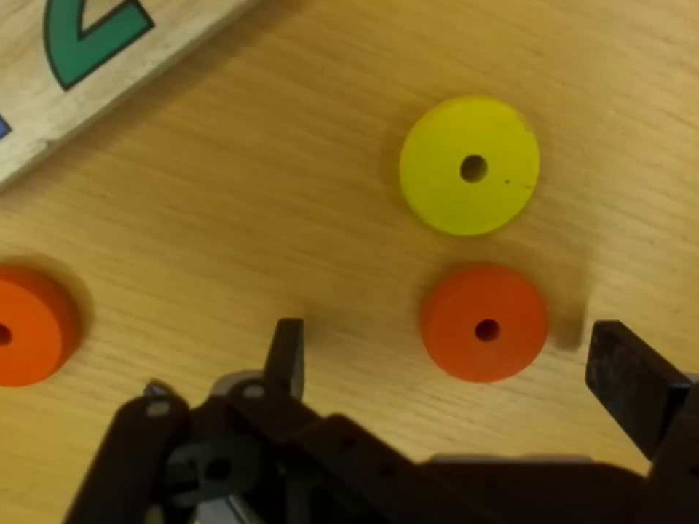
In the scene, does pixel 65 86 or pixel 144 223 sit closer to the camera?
pixel 65 86

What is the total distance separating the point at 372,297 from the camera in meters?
0.16

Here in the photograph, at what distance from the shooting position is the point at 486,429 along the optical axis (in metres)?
0.18

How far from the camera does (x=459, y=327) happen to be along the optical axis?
0.507 feet

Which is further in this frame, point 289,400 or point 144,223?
point 144,223

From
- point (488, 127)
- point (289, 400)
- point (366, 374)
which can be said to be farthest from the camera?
point (366, 374)

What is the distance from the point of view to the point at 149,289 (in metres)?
0.16

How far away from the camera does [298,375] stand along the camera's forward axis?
13.7 cm

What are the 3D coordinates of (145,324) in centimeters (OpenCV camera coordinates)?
(-6.3, 1.9, 16.5)

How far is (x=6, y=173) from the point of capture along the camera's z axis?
0.14 metres

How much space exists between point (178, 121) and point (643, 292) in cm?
14.5

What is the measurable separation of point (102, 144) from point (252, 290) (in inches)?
2.29

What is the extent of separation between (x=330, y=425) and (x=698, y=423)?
0.07m

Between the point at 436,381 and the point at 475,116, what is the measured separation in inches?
3.30

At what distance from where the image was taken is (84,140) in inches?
5.76

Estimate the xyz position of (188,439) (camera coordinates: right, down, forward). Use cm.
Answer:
(-3.2, 3.6, 10.6)

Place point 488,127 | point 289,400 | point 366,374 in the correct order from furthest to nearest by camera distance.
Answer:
point 366,374
point 488,127
point 289,400

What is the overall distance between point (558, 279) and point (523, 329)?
2.0 centimetres

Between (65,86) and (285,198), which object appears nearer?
(65,86)

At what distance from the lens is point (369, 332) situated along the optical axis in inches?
6.55

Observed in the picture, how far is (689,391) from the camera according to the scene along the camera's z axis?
0.383 feet

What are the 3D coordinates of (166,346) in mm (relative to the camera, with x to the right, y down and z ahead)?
(-57, 26, 167)

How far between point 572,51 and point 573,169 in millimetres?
31
